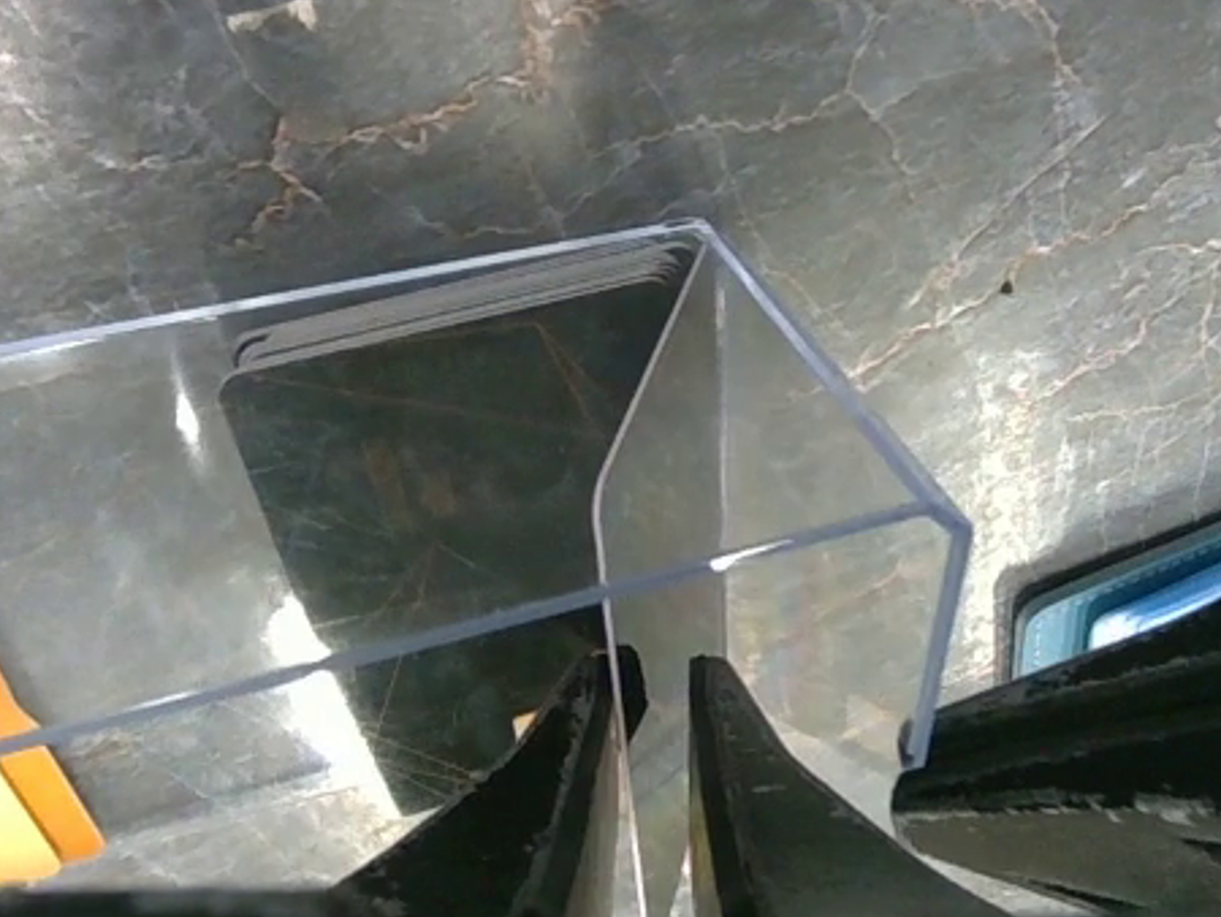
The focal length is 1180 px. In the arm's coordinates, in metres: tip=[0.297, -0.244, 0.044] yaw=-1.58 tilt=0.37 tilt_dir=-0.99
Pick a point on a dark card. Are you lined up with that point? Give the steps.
Dark card: pixel (421, 462)
Where the gripper would land: (578, 511)
Gap right in the image ~ -0.022 m
Gap up in the image ~ 0.021 m
Image right, in the arm's axes = (cos(yaw), sin(yaw)) = (cos(-1.58), sin(-1.58)) = (-0.009, -1.000)
Image up, in the arm's axes = (-sin(yaw), cos(yaw)) = (1.000, -0.009)
Move = gap right * image right + gap up * image up = -0.022 * (-0.009, -1.000) + 0.021 * (1.000, -0.009) = (0.021, 0.022) m
Target = tip + move = (0.297, -0.244) + (0.021, 0.022) = (0.318, -0.222) m
Length of the move = sqrt(0.021**2 + 0.022**2) = 0.030 m
Lined up (within 0.02 m)? 0.030 >= 0.02, so no
